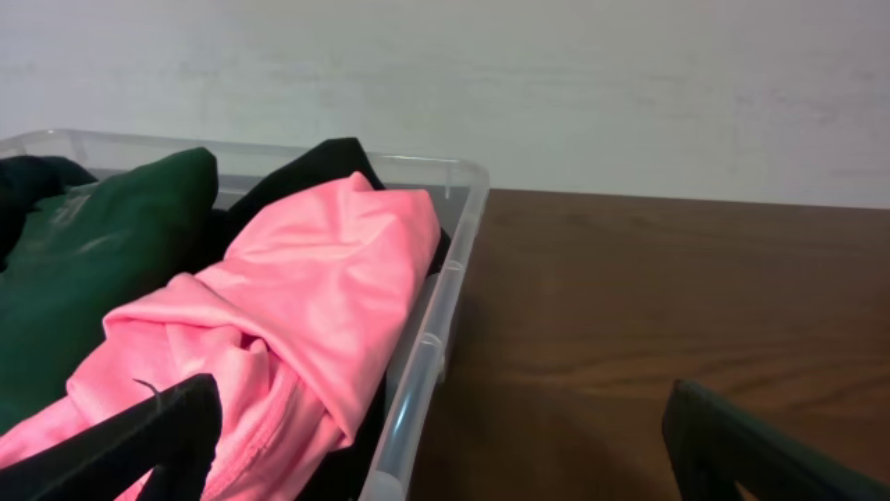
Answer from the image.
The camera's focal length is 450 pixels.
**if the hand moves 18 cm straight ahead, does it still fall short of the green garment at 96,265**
No

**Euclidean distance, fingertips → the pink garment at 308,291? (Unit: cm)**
13.8 cm

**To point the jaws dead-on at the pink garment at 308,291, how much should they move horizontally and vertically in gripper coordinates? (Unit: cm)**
Left 6.4 cm; down 3.7 cm

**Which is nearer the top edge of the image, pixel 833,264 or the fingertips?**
Pixel 833,264

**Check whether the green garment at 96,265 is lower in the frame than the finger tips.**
No

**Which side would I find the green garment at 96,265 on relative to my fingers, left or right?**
Left

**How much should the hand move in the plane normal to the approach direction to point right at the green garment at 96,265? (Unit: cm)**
Left 16.3 cm; down 2.3 cm

